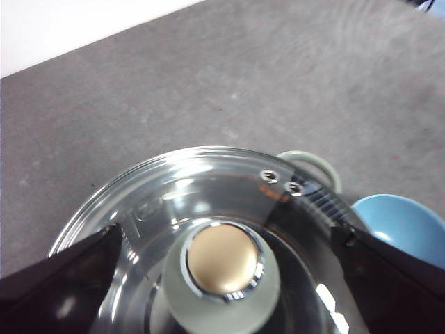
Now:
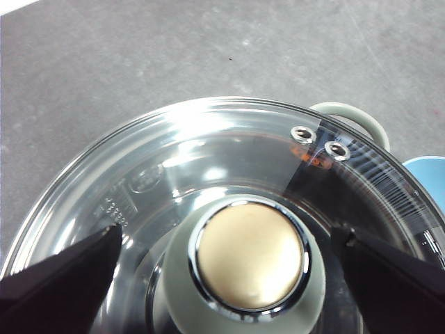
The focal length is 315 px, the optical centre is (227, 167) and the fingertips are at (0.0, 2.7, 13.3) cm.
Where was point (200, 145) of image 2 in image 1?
[192, 183]
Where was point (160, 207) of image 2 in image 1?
[160, 233]
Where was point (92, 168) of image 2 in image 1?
[108, 200]
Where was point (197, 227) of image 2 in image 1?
[187, 239]
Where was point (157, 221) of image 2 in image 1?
[155, 245]
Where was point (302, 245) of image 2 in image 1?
[258, 253]
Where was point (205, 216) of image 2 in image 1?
[193, 232]
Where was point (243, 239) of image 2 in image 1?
[218, 248]
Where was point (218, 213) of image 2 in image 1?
[202, 231]
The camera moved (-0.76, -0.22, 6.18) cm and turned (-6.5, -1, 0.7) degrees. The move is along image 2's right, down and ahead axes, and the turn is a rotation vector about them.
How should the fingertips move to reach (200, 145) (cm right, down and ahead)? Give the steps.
Match in image 1: (192, 183)
Lens distortion: small
Corrected for the turn = (192, 183) rotated by (6.5, 1, -0.7) degrees = (198, 148)
Shift in y = 148 - 145 = 3 px, too small to triangulate
Depth by eye ≈ 22.9 cm
Right of the camera = (x - centre x) * depth / focal length = (200 - 227) * 22.9 / 315 = -2.0 cm
Down from the camera = (y - centre y) * depth / focal length = (145 - 167) * 22.9 / 315 = -1.6 cm
Offset = (right, down, depth) - fingertips = (-2.0, -1.6, 22.9) - (0.0, 2.7, 13.3) = (-2.0, -4.3, 9.6) cm
Between the fingers? no
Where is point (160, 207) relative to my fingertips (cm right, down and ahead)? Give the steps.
Match in image 1: (160, 233)
Lens distortion: small
Corrected for the turn = (160, 233) rotated by (6.5, 1, -0.7) degrees = (167, 197)
Shift in y = 197 - 207 = -10 px
Pixels from centre = 197 - 167 = 30 px
Depth = (focal length * move down - pixels from centre * move ahead) / shift = (315 * (-0.22) - 30 * 6.18) / (-10) = (-69.3 - 185.4) / (-10) = -254.7 / (-10) = 25.5 cm
Right of the camera = (x - centre x) * depth / focal length = (160 - 227) * 25.5 / 315 = -5.4 cm
Down from the camera = (y - centre y) * depth / focal length = (207 - 167) * 25.5 / 315 = 3.2 cm
Offset = (right, down, depth) - fingertips = (-5.4, 3.2, 25.5) - (0.0, 2.7, 13.3) = (-5.4, 0.5, 12.2) cm
Between the fingers? no
